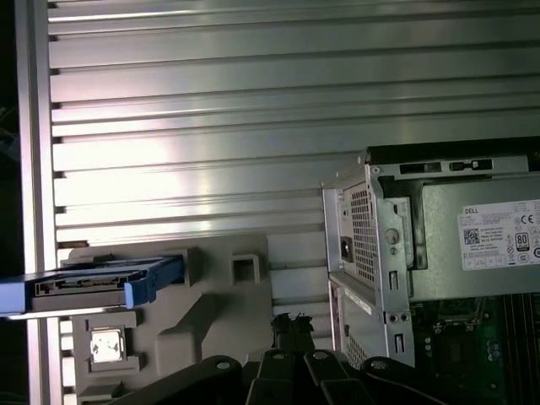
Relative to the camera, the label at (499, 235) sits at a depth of 219 millimeters.
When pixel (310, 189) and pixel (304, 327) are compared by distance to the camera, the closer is pixel (304, 327).
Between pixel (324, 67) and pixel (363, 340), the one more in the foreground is pixel (363, 340).
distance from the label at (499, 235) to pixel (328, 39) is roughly 284 millimeters
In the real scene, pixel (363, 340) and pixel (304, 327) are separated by 117 millimeters, point to point.
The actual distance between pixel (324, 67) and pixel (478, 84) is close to 182 millimeters.
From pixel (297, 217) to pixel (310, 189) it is 35 millimeters.
